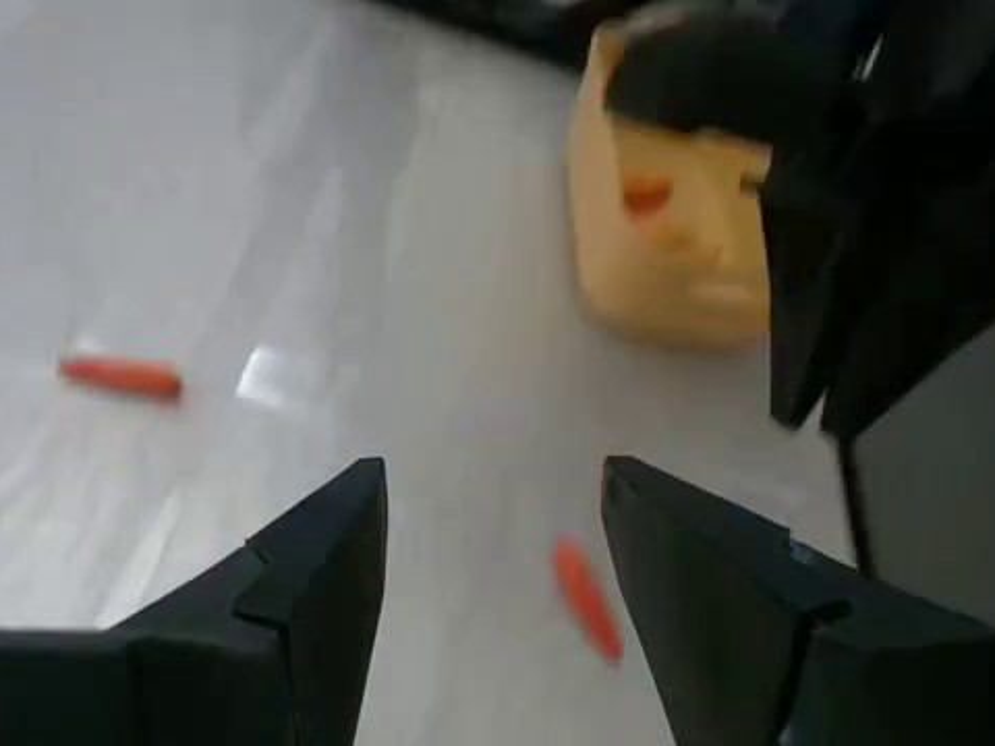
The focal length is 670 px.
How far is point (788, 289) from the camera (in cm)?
20.4
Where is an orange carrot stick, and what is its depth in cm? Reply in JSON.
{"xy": [119, 374], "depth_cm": 30.8}
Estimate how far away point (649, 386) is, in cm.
39.1
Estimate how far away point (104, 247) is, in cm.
34.8
